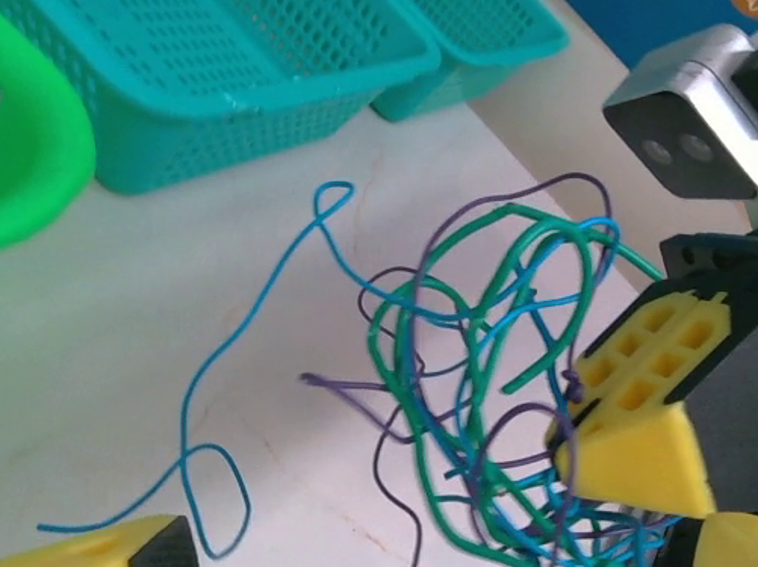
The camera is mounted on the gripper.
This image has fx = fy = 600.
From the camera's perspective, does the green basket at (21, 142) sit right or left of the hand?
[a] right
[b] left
b

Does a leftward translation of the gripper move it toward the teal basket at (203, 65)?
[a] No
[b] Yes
b

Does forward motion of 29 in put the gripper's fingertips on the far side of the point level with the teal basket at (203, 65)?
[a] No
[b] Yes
b

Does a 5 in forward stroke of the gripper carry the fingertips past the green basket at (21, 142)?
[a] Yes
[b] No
b

